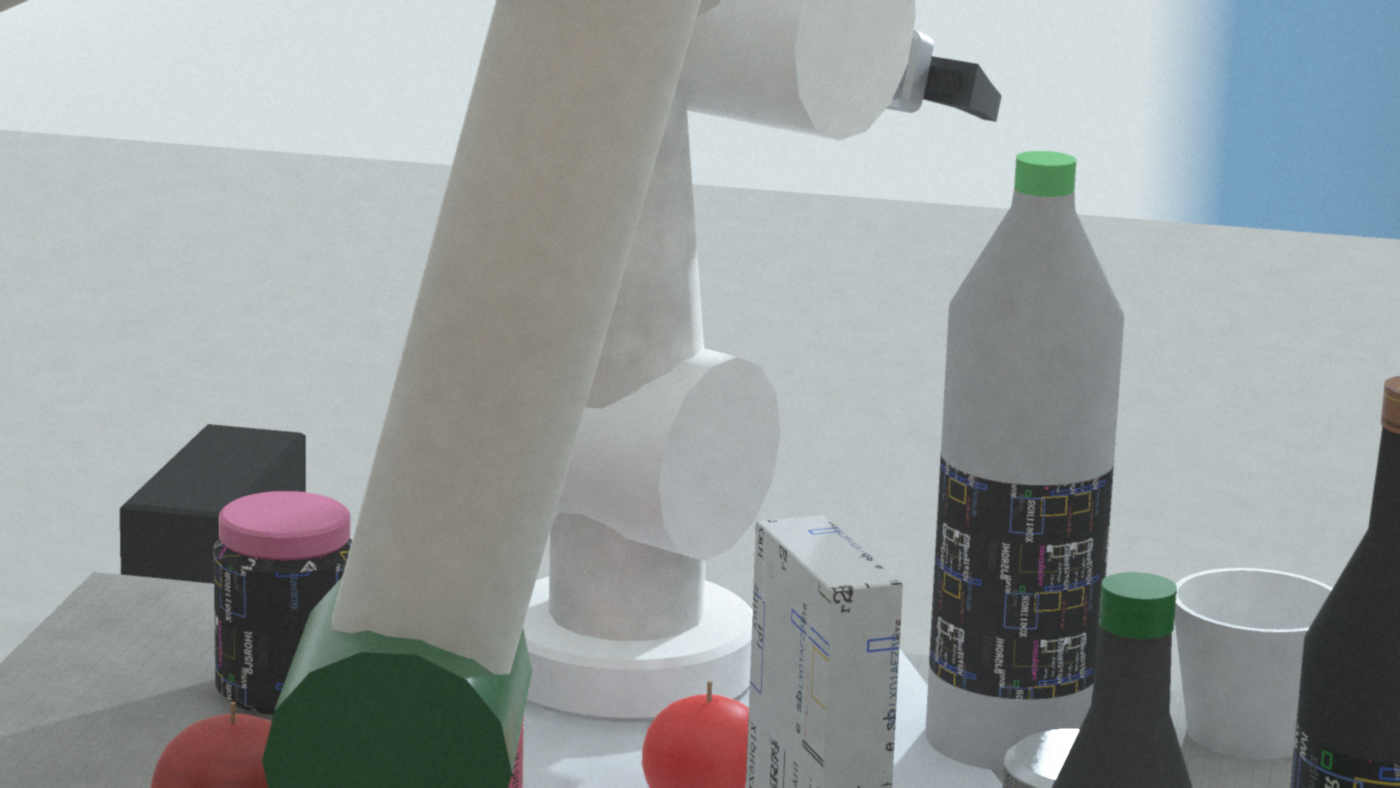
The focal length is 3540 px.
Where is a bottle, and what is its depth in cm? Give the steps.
Location: (1024, 477)
Endpoints: (940, 455), (1113, 467)
Size in pixels = √((1113 - 940)² + (467 - 455)²) = 173 px
True size ≈ 8.7 cm
Depth = focal length × true size / size in pixels = 3540 × 8.7 / 173 = 178.0 cm
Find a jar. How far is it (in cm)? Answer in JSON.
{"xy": [271, 587], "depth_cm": 181.6}
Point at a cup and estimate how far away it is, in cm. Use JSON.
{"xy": [1244, 657], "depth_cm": 180.3}
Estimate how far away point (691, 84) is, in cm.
176.8
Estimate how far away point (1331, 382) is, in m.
5.32
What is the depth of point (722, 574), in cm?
446.1
